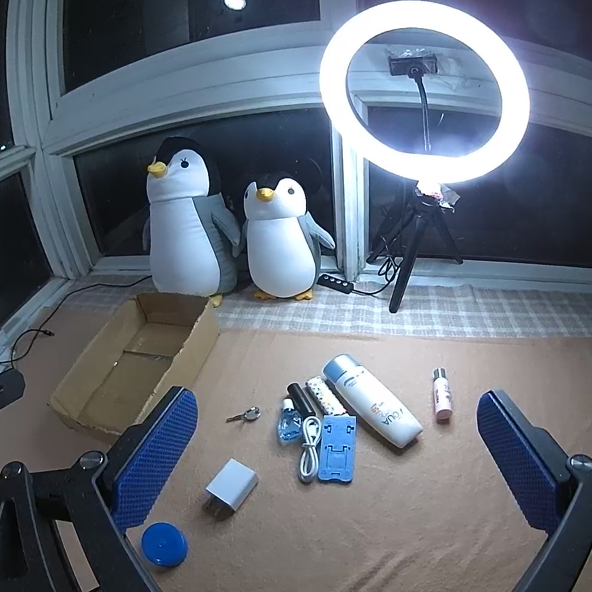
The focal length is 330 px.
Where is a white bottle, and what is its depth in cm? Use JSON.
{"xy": [374, 401], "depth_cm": 36.9}
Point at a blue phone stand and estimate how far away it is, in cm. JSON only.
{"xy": [337, 450], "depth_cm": 33.4}
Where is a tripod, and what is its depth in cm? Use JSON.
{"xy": [423, 91], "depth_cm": 37.4}
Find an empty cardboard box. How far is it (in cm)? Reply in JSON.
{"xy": [80, 398], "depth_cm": 36.5}
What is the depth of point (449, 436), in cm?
34.9
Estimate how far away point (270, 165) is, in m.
0.58
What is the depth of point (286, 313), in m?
0.56
